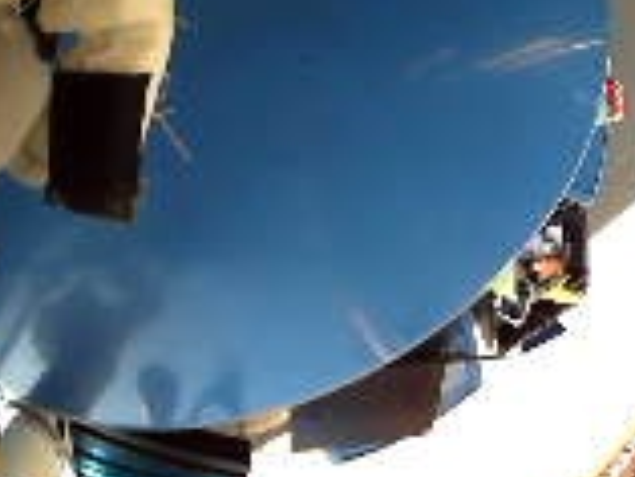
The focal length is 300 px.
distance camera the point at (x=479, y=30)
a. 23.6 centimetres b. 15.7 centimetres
a
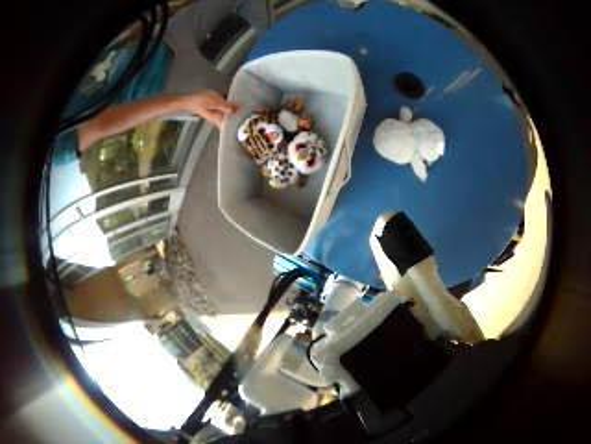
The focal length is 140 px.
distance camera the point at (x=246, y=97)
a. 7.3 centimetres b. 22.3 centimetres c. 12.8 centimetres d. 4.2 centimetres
b
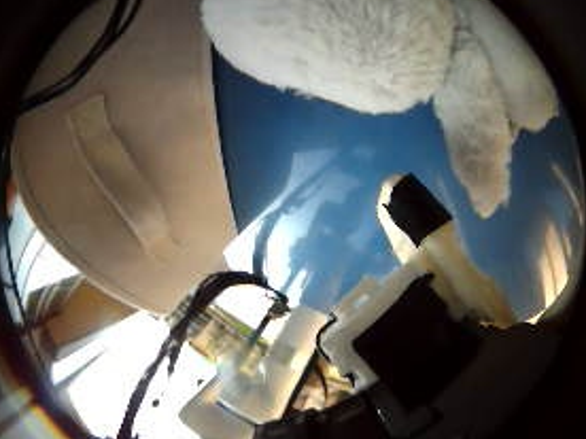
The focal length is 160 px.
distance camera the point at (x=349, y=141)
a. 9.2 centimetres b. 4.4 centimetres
a
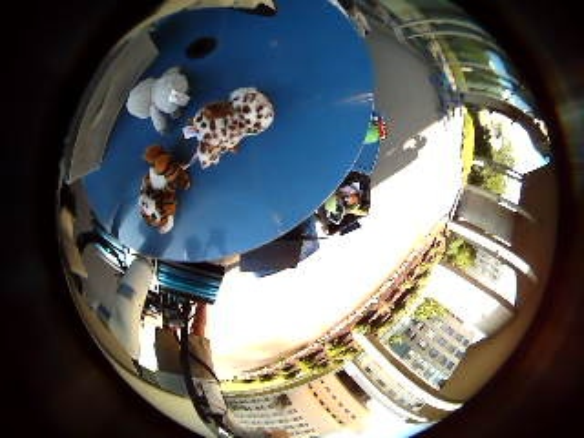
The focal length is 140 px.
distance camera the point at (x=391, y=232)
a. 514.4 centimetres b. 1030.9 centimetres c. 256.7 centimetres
c
